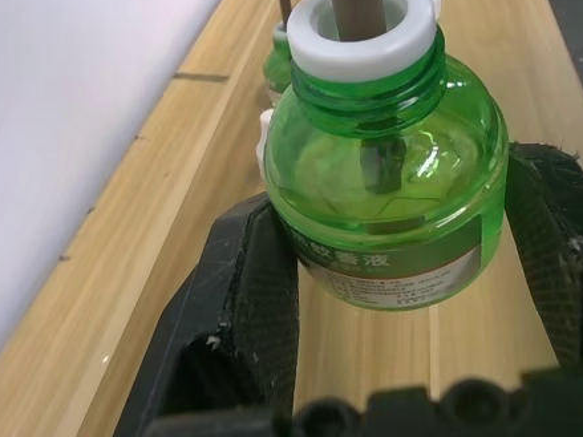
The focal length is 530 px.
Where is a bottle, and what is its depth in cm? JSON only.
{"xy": [385, 161], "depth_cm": 8.0}
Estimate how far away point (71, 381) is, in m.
0.196
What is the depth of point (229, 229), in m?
0.083
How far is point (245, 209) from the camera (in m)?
0.089
